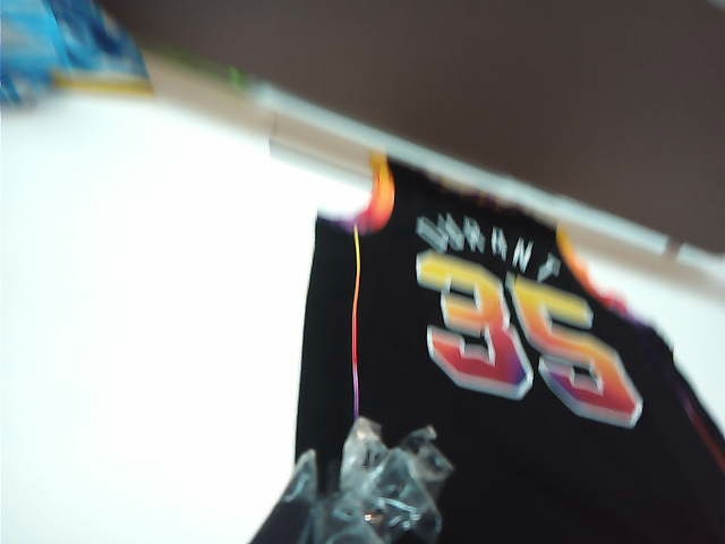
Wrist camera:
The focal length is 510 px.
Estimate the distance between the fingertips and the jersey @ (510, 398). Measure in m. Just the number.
0.352

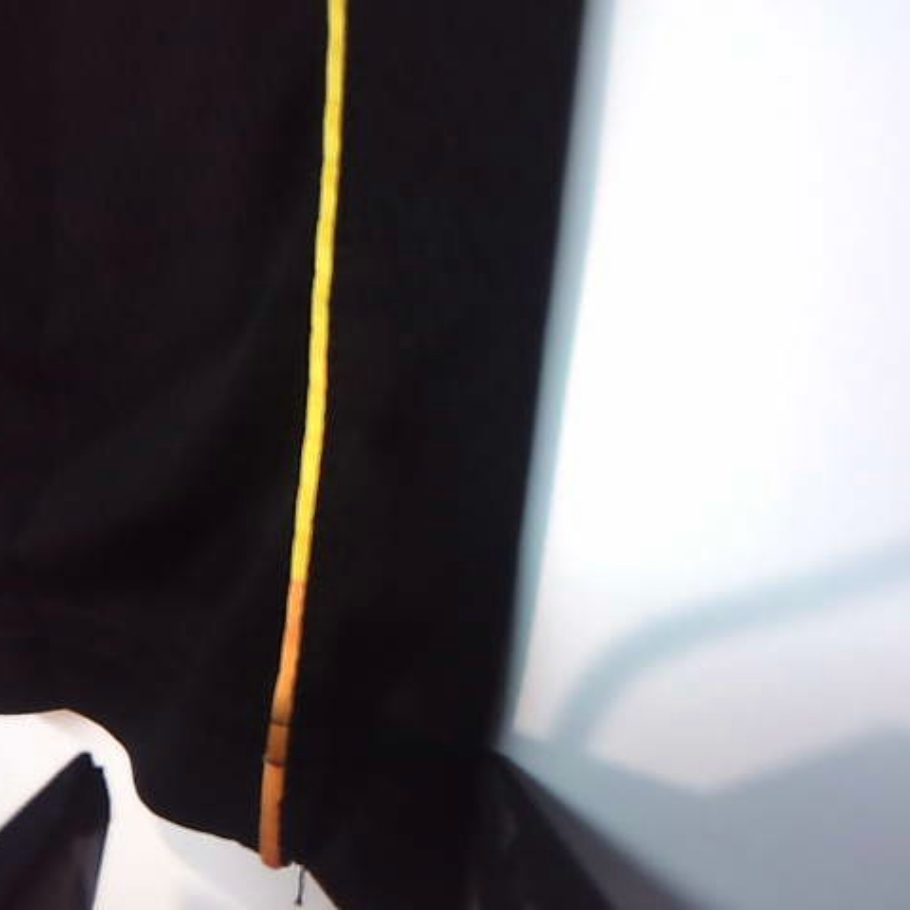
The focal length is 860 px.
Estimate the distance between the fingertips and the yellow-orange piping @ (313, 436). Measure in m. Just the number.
0.040

